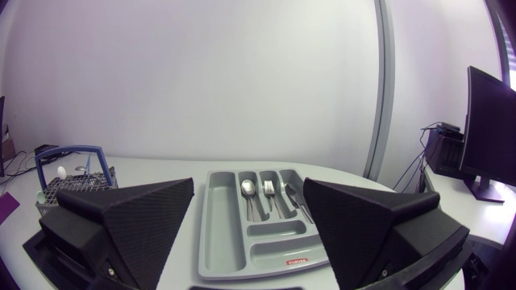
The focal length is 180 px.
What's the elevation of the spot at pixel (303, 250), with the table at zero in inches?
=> 0.0 inches.
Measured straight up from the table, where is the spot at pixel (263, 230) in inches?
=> 1.1 inches.
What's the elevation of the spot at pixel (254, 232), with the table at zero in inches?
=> 1.0 inches.
